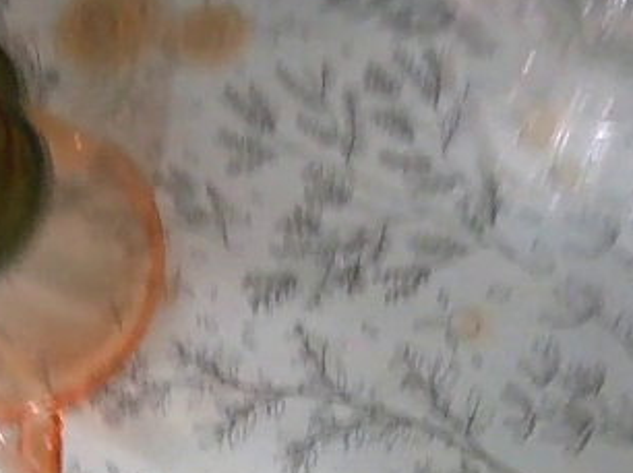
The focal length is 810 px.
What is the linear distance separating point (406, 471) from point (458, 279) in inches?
2.35

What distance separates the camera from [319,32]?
28.9cm

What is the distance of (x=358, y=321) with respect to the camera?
0.827ft

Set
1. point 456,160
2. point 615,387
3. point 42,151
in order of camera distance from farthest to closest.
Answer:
point 456,160 → point 615,387 → point 42,151

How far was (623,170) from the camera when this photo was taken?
0.257 m

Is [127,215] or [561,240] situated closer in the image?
[561,240]

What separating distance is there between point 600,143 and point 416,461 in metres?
0.112

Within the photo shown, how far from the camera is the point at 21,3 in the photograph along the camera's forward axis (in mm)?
314

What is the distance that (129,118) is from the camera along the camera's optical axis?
0.946ft

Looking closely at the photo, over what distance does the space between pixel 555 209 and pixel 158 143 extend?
0.133 meters

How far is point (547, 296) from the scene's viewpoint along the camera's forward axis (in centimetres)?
24.8

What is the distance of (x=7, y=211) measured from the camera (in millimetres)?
177

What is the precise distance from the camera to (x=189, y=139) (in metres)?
0.282

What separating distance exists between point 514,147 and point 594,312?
5.7 centimetres

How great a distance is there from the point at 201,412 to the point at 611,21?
0.180m

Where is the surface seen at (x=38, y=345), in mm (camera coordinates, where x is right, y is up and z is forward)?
(-94, -37, 263)

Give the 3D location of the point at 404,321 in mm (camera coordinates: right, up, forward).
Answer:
(26, -26, 250)

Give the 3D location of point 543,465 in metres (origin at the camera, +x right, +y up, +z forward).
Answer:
(0.062, -0.064, 0.231)

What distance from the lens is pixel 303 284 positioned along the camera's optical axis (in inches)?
10.18

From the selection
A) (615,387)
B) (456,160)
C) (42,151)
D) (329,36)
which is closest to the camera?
(42,151)

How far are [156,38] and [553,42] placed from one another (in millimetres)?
138

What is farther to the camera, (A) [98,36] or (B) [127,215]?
(A) [98,36]

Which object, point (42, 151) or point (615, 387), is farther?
point (615, 387)
